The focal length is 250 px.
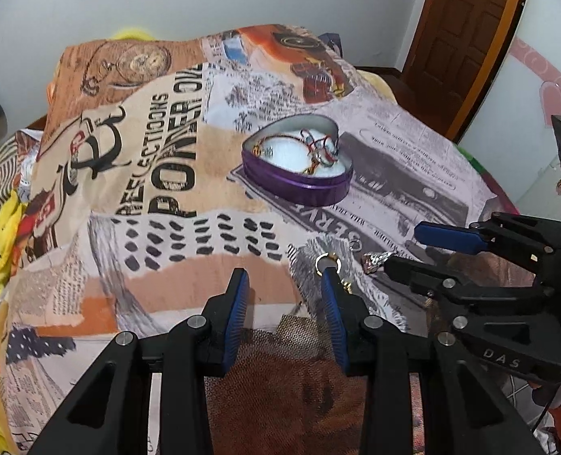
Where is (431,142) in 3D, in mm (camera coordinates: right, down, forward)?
(208, -114, 282)

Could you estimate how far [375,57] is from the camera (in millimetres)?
1573

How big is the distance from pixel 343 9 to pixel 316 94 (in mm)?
1474

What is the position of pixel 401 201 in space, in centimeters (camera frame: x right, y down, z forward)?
(11.5, -2.3, 21.5)

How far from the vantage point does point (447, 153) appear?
276mm

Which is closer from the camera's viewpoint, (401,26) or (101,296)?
(101,296)

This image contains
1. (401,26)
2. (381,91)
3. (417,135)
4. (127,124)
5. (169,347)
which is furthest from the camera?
(401,26)

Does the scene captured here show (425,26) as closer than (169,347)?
No

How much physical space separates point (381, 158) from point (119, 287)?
10.56 inches

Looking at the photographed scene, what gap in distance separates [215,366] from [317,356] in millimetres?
80

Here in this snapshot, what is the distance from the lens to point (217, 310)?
0.093m

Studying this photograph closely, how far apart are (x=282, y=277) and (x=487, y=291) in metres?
0.130

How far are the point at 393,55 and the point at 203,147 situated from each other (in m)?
2.227

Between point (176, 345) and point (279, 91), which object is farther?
point (279, 91)

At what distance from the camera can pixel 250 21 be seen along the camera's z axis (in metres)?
1.024

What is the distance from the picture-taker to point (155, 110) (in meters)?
0.259

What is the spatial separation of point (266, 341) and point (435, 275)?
0.101m

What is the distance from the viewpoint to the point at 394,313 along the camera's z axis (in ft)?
0.508

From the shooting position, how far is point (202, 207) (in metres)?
0.198

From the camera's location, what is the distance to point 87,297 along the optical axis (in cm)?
11.3

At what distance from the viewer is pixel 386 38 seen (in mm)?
1424

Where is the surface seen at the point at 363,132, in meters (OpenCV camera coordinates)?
(0.101, -0.115, 0.275)

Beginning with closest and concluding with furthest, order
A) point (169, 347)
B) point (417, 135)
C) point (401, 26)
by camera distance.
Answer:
point (169, 347) < point (417, 135) < point (401, 26)
